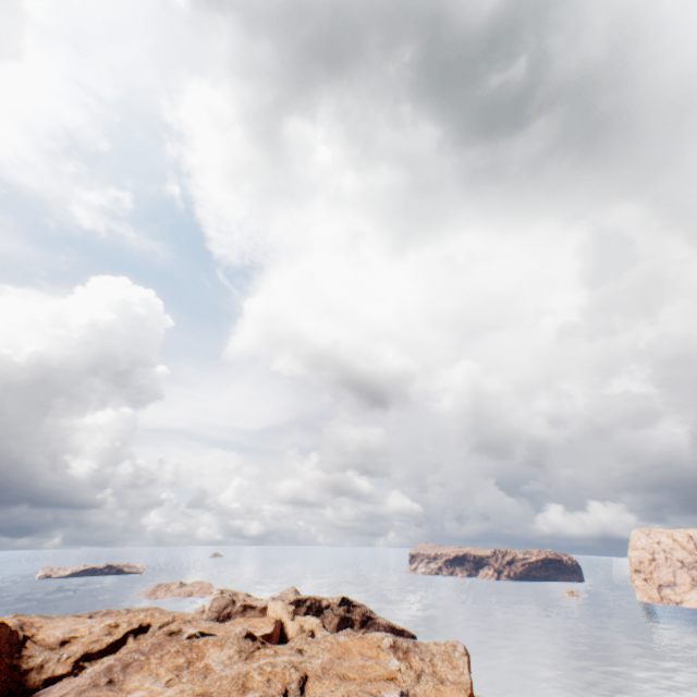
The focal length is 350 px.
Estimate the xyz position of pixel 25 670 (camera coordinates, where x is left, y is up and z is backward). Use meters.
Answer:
(40.04, -39.91, -43.22)

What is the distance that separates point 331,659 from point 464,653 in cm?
2862

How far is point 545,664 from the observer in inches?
3007

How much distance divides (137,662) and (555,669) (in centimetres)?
8234

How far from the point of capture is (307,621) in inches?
3024

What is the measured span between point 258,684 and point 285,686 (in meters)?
2.81

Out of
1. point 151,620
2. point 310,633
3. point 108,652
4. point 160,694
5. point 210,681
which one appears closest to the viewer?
point 160,694

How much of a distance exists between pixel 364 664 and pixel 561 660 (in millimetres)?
65266

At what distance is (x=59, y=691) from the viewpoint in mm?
39656

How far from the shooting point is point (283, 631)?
73.4 metres

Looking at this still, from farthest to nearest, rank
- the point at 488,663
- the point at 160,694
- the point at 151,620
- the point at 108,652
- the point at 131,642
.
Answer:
1. the point at 488,663
2. the point at 151,620
3. the point at 131,642
4. the point at 108,652
5. the point at 160,694

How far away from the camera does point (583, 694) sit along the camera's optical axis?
6328 cm

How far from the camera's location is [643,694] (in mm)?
63719

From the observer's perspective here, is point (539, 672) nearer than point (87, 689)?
No

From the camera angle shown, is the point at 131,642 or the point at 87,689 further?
the point at 131,642

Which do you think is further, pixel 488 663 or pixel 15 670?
pixel 488 663

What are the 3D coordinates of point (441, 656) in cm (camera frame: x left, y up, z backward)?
(-1602, -5294, -5997)

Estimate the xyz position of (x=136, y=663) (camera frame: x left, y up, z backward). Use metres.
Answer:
(25.70, -38.25, -42.28)

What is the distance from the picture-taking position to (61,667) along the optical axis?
46.4 m

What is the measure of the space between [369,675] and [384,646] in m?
24.4

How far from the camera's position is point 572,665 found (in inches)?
3000

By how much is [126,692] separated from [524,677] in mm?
73148

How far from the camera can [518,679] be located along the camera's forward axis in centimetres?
6900
